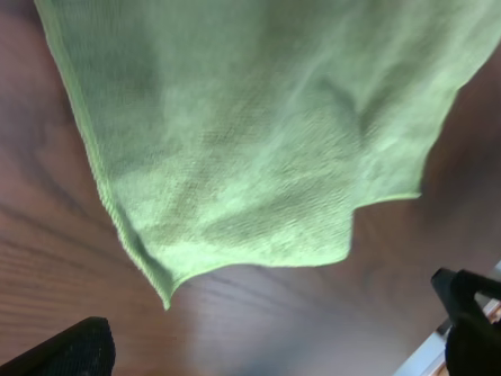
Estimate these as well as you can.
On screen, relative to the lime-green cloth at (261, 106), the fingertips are lower.
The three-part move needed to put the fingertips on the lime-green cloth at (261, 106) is 0.5 cm to the left, 3.5 cm up and 11.6 cm forward.
